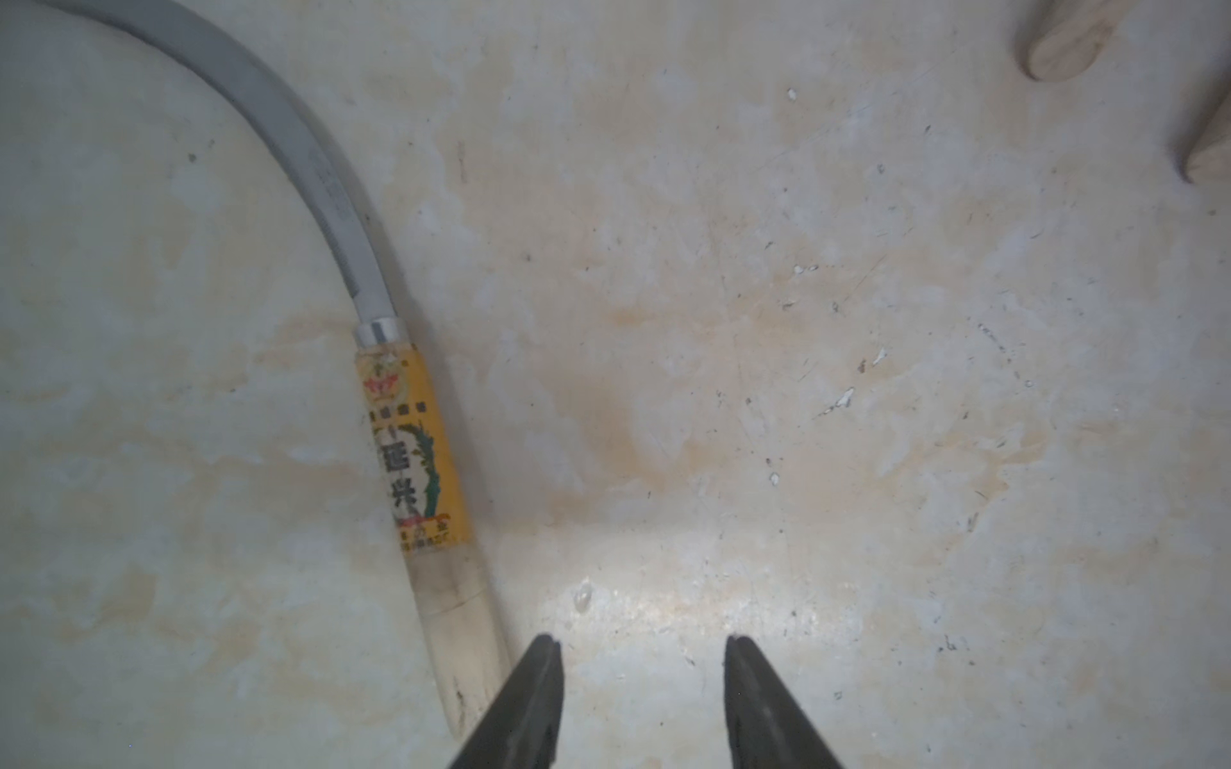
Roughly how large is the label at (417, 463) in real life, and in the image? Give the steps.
True span ≈ 6.3 cm
Opposite edges: (387, 343), (438, 548)
Span in pixels = √((438 − 387)² + (548 − 343)²) = 211 px
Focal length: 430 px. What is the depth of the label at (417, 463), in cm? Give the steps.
Distance = focal length × true span ÷ span in pixels = 430 × 6.3 ÷ 211 = 12.8 cm
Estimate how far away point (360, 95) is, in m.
0.144
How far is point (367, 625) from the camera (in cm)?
15.0
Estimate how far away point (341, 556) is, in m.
0.148
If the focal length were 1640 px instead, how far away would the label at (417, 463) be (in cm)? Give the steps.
Distance = focal length × true span ÷ span in pixels = 1640 × 6.3 ÷ 211 = 49.0 cm
